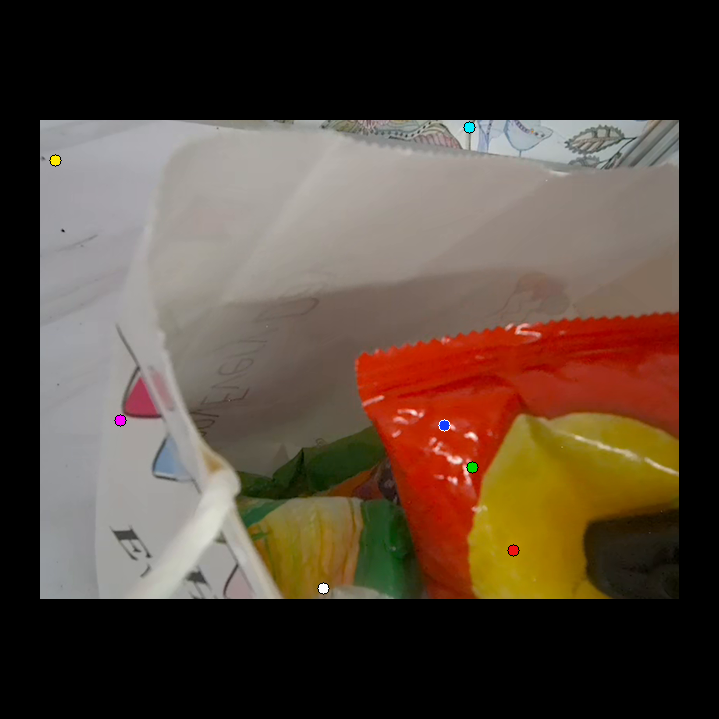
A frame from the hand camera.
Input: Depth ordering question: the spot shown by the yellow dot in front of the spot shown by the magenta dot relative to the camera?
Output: No
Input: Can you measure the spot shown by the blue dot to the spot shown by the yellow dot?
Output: Roughly 16.6 in
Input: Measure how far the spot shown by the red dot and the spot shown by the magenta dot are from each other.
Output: Roughly 3.4 in
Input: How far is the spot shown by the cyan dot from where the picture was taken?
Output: Roughly 27.3 in
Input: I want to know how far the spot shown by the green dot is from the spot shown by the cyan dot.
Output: Roughly 26.2 in
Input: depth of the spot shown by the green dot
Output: Roughly 4.1 in
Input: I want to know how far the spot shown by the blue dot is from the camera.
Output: Roughly 4.1 in
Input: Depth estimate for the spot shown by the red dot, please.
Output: Roughly 4.2 in
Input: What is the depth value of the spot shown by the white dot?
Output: Roughly 4.5 in
